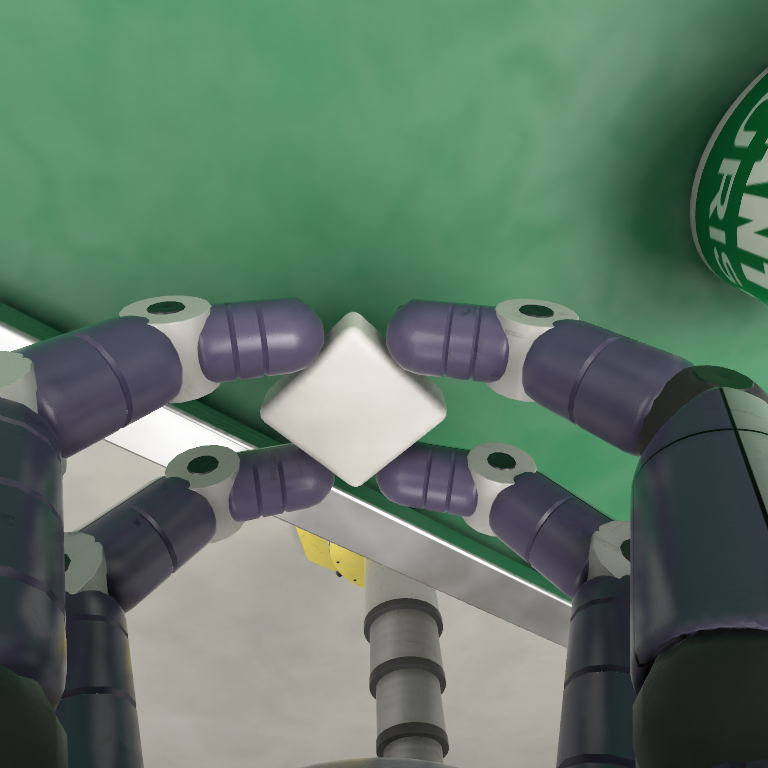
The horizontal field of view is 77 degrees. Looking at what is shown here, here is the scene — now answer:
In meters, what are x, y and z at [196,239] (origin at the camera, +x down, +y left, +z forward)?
(-0.062, 0.080, 0.205)

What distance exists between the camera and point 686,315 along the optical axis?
0.756ft

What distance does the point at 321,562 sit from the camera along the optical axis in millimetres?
1420

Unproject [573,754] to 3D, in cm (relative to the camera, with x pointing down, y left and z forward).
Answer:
(7.8, -4.0, 10.1)

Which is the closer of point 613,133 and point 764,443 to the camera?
point 764,443

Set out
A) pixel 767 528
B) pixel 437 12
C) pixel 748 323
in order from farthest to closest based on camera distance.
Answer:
pixel 748 323
pixel 437 12
pixel 767 528

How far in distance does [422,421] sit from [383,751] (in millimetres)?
923

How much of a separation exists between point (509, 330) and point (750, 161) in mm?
112

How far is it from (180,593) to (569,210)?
1686mm

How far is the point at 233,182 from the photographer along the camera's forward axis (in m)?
0.20

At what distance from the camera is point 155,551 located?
0.479 feet

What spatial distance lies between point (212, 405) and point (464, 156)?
16.6 centimetres

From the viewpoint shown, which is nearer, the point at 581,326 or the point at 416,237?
the point at 581,326

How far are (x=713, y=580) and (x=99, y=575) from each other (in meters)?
0.14

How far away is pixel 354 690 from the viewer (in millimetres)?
1837

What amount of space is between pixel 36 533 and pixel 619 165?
22.4 centimetres

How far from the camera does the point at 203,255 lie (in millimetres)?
208

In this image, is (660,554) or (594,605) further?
(594,605)

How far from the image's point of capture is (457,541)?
283mm

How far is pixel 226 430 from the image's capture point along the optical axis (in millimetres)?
235

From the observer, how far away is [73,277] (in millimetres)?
211

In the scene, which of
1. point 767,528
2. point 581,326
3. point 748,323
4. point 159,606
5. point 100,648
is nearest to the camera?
point 767,528

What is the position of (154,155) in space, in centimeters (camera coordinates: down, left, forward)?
(-9.0, 9.0, 18.9)
